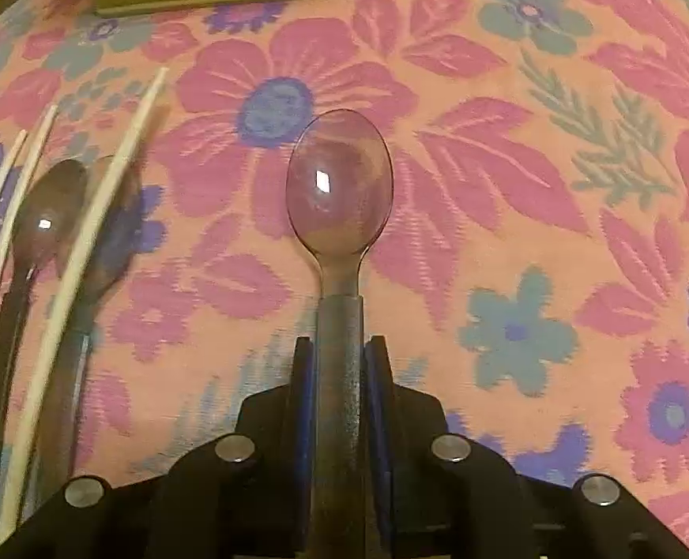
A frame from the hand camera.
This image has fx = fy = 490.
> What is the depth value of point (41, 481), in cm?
about 12.1 cm
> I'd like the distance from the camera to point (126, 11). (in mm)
about 220 mm
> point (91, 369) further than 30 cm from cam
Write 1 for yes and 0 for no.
0
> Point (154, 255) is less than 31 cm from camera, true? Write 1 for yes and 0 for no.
1
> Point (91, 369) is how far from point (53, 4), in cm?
about 26.4 cm
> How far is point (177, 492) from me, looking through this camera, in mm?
about 67 mm
